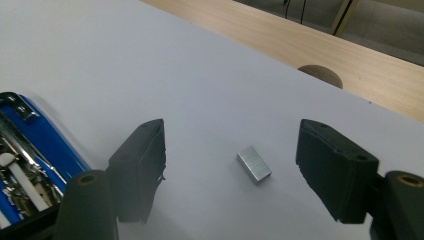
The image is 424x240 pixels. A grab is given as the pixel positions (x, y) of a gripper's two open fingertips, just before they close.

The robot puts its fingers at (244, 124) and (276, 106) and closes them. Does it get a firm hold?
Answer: No

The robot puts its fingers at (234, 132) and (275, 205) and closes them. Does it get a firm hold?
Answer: Yes

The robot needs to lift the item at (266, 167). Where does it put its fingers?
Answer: [[232, 177], [273, 153]]

